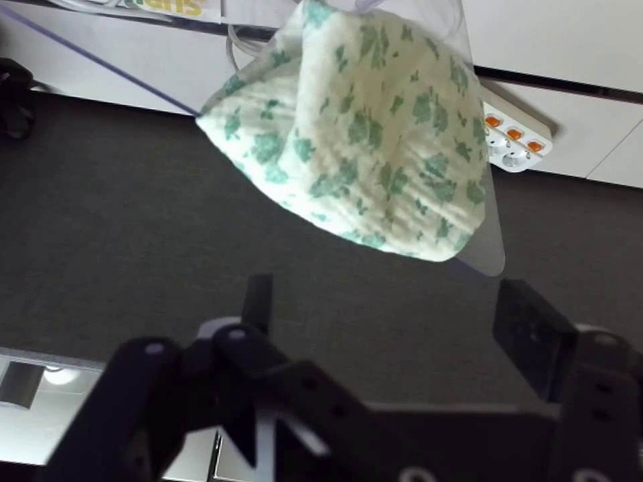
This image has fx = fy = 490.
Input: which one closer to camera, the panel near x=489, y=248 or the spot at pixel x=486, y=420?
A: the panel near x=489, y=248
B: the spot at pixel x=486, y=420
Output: B
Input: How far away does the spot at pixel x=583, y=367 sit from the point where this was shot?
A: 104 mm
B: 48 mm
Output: A
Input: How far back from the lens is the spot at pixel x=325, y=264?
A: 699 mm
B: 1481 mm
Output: A
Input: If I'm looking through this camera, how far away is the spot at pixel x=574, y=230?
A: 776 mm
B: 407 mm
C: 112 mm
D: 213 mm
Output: A
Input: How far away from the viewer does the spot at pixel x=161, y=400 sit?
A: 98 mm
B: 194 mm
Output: A
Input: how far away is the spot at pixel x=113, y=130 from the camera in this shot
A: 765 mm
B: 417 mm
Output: A
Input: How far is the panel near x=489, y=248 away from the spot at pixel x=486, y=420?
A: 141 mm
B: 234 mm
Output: B
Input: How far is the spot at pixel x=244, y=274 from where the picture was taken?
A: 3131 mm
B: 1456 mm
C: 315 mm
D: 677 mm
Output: D
